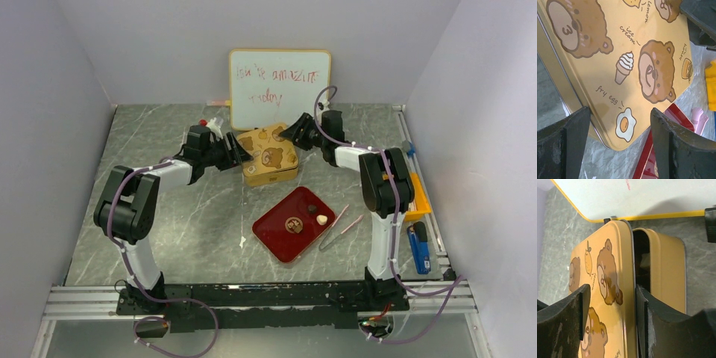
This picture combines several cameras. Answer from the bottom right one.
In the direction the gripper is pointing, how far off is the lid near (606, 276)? The fingertips would draw even with the lid near (606, 276) after a forward move of 0.4 in.
